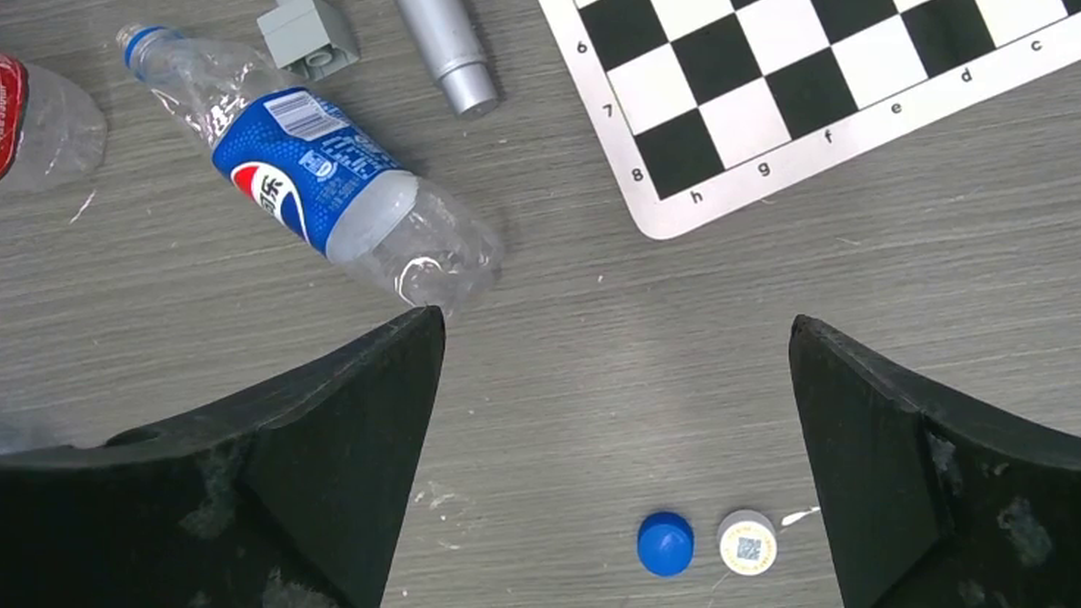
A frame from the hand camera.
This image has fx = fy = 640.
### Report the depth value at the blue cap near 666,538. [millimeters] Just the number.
330

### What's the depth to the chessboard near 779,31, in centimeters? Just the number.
32.9

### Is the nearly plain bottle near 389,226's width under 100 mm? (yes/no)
yes

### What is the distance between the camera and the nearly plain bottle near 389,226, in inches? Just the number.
11.6

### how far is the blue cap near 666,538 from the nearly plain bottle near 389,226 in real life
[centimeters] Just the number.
21.0

